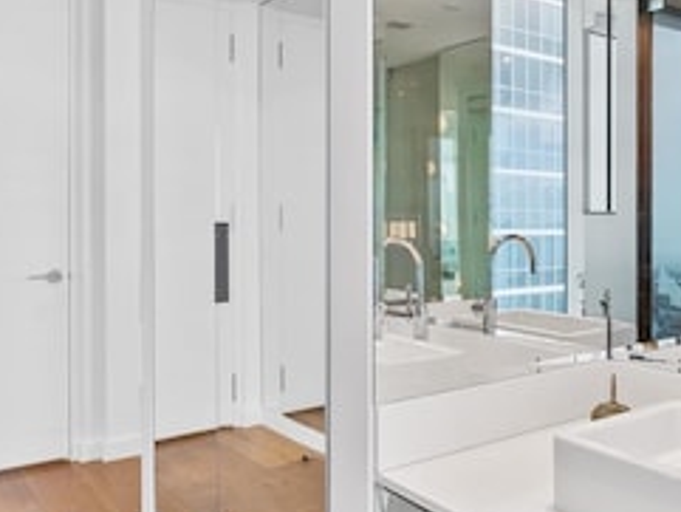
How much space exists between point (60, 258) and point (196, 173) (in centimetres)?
175

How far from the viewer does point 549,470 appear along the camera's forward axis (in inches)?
61.8

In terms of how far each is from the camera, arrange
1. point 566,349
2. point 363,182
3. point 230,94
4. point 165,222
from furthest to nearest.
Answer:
point 165,222 > point 230,94 > point 566,349 > point 363,182

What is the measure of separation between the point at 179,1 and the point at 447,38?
1.34 meters

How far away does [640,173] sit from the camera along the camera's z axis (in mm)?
1893

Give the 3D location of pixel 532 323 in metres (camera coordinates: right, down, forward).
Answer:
(0.50, 0.17, 1.90)

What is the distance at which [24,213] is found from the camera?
13.6 ft

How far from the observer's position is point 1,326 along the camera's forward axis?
4.14 meters

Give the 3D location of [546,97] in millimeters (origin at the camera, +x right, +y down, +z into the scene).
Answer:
(542, -413, 1877)

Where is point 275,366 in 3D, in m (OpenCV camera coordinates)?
(-0.16, 0.30, 2.22)

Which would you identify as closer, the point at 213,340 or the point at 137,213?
the point at 213,340

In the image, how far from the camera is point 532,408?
183cm

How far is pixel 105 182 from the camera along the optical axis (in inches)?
164

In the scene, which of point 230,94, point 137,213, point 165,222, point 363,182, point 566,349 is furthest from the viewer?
point 137,213

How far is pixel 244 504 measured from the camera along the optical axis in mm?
2417

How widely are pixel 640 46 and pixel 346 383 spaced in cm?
114

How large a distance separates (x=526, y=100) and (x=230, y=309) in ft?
3.85

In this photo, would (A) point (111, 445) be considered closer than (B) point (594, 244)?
No

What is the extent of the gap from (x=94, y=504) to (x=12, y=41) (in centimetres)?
226

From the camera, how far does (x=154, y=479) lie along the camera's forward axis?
3157mm

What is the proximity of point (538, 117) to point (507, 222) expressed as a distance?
0.94 ft

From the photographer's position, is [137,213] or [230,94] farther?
[137,213]

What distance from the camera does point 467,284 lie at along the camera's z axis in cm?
181
